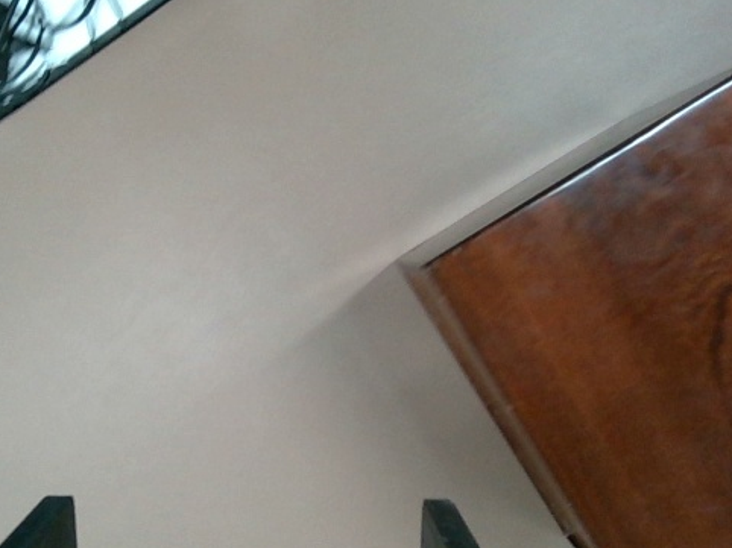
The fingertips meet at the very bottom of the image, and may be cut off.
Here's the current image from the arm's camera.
**Question:** What forward advance puts the fingertips level with the box at (631, 395), in centimetres?
**Answer:** 22.8

**Question:** what's the side-to-side gap from the fingers to the box at (631, 395)
Measure in centimetres.
**Answer:** right by 24.2

